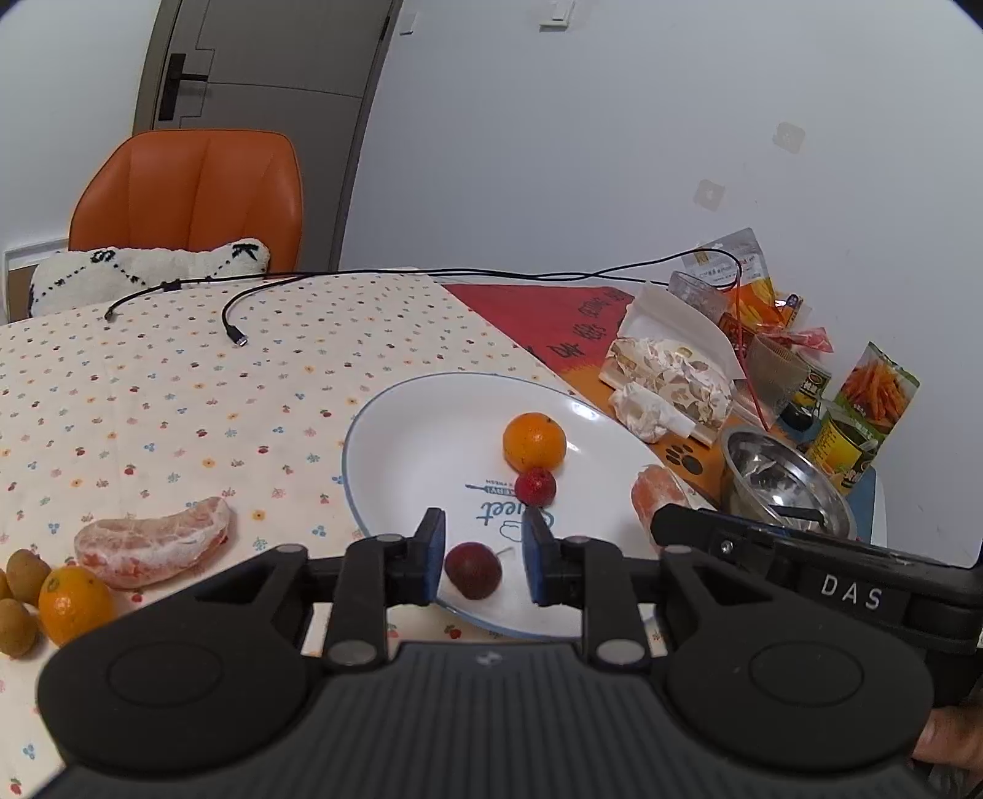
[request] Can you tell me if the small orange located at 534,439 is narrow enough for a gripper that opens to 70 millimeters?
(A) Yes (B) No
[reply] A
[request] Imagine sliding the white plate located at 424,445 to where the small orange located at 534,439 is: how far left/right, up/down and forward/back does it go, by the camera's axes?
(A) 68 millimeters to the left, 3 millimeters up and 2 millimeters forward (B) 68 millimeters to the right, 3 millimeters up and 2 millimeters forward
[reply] B
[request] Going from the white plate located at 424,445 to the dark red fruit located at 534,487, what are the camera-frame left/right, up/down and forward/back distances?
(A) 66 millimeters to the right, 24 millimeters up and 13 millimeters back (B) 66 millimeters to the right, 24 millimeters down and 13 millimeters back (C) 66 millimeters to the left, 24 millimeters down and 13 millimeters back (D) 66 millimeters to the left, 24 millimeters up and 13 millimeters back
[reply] B
